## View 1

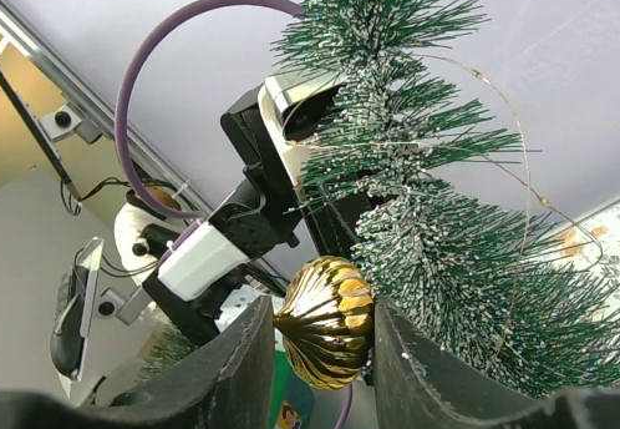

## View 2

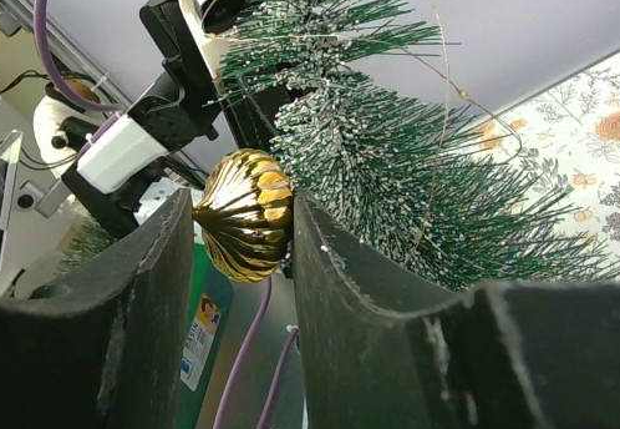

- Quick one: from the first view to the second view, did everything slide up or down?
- up
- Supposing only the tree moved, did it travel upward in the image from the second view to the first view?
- no
